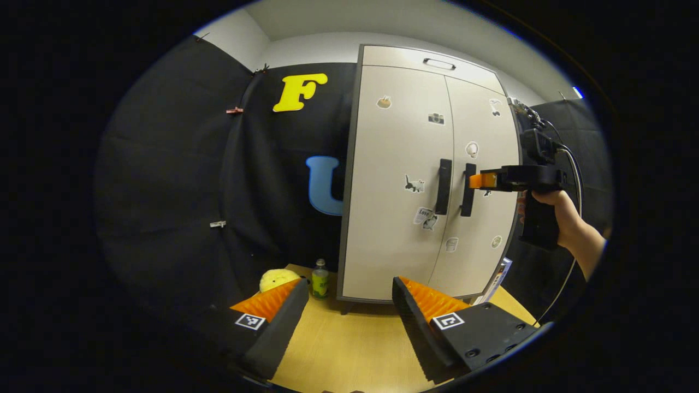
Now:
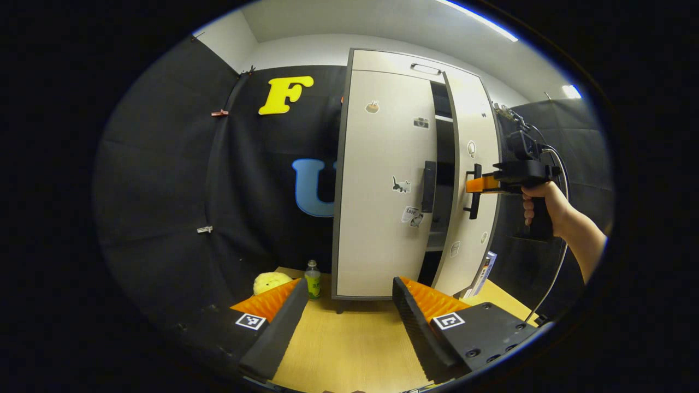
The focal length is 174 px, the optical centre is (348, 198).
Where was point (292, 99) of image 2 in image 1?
[307, 96]
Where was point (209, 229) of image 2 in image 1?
[222, 224]
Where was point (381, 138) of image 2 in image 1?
[393, 134]
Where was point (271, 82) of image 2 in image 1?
[285, 79]
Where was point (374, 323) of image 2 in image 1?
[378, 327]
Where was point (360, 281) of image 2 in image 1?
[367, 283]
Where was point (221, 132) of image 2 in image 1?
[236, 129]
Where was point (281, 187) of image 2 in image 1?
[295, 184]
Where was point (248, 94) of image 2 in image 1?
[263, 92]
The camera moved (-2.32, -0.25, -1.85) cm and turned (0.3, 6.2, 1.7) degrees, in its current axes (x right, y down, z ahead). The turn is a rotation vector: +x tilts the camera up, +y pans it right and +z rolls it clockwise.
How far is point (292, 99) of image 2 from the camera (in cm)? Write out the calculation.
In image 1: (307, 96)
Lens distortion: too large to triangulate
Depth by eye ≈ 76.3 cm
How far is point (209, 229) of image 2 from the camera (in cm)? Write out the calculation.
In image 1: (222, 224)
Lens distortion: too large to triangulate
Depth by eye ≈ 71.2 cm
